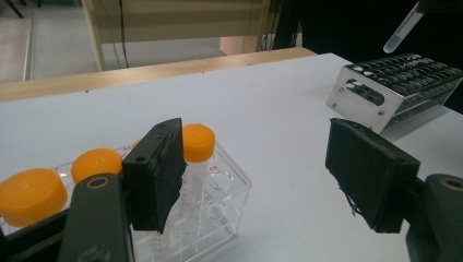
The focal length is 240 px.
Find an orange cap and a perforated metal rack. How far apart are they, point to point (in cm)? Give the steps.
Orange cap: pixel (198, 133), depth ≈ 12.9 cm
Perforated metal rack: pixel (391, 87), depth ≈ 33.4 cm
Gap in the image plane ≈ 25.4 cm
Depth gap = 33.4 − 12.9 = 20.5 cm
Distance = √(gap in the image plane² + depth gap²) = √(25.4² + 20.5²) = 32.6 cm
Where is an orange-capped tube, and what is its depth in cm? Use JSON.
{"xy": [101, 161], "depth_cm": 10.5}
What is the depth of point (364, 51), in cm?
116.8
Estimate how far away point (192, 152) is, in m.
0.123
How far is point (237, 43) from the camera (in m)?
2.081
